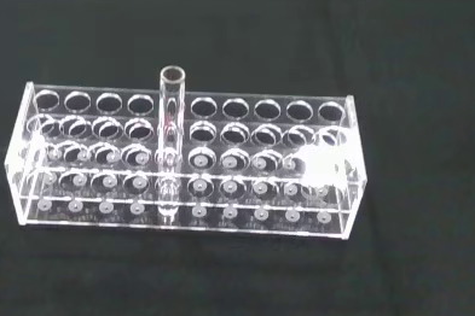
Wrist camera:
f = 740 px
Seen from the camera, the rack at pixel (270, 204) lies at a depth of 54.4 centimeters.
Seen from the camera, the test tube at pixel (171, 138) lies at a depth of 51.0 centimeters.
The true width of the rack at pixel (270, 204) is 10.6 centimeters.
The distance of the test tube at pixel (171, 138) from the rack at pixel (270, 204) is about 9.5 centimeters.
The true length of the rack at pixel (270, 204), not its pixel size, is 25.0 centimeters.
